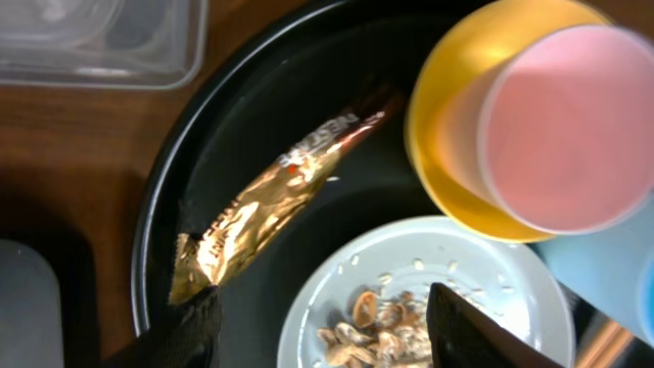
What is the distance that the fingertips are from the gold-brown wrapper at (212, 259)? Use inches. 4.0 in
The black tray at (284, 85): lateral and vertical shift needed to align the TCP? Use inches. 1.0 in left, 1.5 in up
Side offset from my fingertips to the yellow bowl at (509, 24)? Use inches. 3.4 in right
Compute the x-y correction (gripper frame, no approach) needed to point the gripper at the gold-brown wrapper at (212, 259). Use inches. 2.4 in left, 1.6 in down
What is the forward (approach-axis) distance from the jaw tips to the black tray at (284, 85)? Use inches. 5.2 in
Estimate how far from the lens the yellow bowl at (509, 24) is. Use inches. 6.1 in
